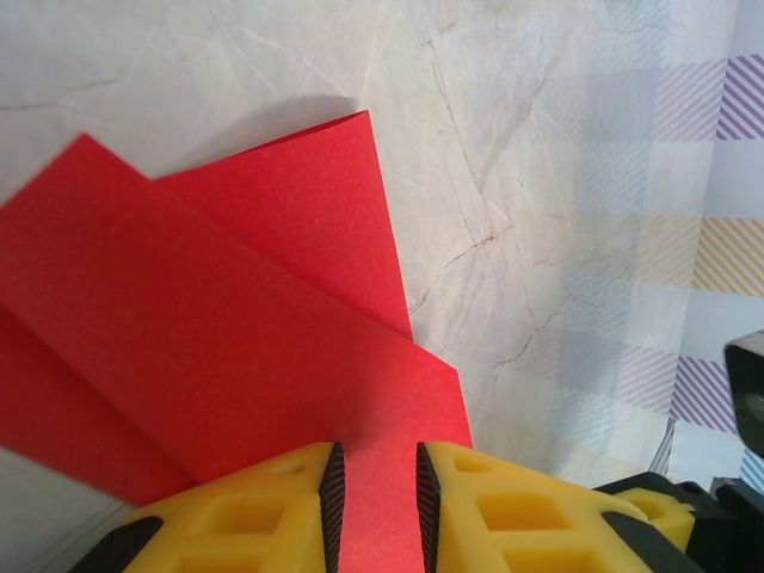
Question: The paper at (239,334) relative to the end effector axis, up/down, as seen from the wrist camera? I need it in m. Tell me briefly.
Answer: A correction of 0.034m up.

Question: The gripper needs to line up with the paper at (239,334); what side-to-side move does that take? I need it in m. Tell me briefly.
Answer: Approximately 0.022m left.

